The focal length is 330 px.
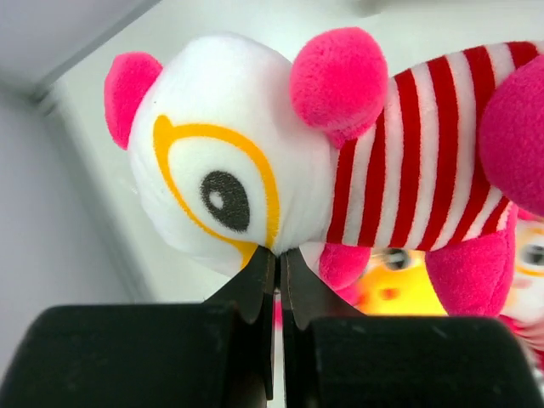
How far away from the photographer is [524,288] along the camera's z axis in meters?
0.33

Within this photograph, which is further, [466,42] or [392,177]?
[466,42]

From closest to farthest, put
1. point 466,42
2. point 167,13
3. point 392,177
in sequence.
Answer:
1. point 392,177
2. point 466,42
3. point 167,13

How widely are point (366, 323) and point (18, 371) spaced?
33 millimetres

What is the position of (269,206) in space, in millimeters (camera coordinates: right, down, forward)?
(-3, 1, 119)

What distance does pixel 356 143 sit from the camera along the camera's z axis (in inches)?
4.60

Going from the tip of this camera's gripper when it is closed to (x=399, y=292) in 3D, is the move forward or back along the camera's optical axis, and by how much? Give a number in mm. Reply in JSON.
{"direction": "forward", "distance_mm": 204}

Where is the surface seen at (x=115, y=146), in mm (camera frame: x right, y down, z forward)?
(-259, -93, 530)

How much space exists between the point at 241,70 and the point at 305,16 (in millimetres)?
428

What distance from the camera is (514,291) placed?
0.33m

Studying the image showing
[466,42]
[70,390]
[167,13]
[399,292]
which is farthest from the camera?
[167,13]

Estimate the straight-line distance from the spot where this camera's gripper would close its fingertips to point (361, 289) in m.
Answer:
0.27

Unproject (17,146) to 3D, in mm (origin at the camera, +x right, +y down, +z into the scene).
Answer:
(-389, -87, 493)

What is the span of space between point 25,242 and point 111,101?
399 mm

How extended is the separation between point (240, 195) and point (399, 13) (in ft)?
1.48

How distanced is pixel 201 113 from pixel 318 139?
0.134ft

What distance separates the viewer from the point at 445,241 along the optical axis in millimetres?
133

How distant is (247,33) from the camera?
491mm

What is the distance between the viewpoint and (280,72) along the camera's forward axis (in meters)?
0.11

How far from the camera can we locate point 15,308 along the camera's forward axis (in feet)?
1.23

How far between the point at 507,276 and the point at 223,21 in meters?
0.51

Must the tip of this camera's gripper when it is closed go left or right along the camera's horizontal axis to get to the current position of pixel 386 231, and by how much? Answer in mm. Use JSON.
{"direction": "right", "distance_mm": 42}

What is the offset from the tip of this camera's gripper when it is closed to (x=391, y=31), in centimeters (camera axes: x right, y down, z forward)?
(15.5, -25.4, 29.8)

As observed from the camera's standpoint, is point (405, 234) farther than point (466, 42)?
No

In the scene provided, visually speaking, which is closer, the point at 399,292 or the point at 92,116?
the point at 399,292

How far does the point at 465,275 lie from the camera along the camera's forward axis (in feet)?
0.45

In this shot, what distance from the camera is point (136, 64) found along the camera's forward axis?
0.13m
